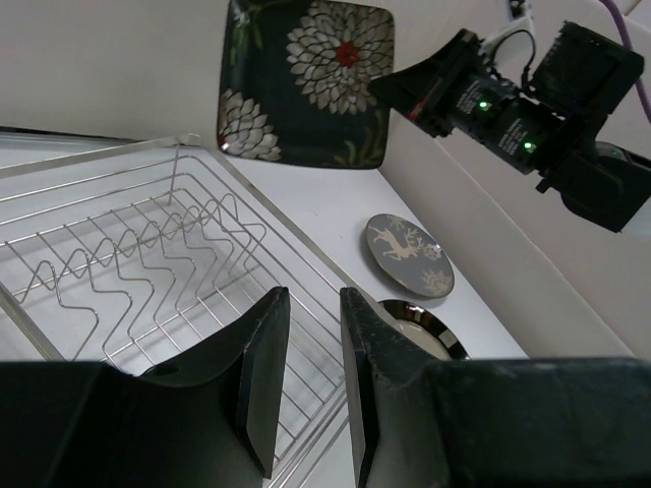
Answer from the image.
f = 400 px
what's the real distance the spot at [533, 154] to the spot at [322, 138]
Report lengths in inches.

~9 in.

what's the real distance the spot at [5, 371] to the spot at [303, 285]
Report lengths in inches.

~23 in.

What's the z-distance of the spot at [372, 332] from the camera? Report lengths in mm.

~95 mm.

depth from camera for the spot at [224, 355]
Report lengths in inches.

~3 in.

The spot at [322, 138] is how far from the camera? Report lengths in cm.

~45 cm.

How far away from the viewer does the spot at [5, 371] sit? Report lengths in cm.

~3 cm.

